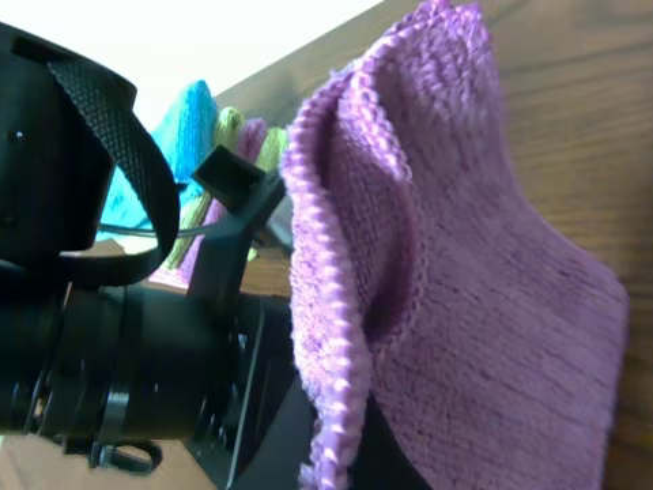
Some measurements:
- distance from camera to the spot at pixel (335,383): 6.9 cm
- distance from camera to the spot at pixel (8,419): 12.7 cm
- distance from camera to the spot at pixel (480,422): 12.5 cm
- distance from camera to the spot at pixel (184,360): 15.0 cm
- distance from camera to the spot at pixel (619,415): 16.1 cm
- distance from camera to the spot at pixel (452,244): 12.4 cm
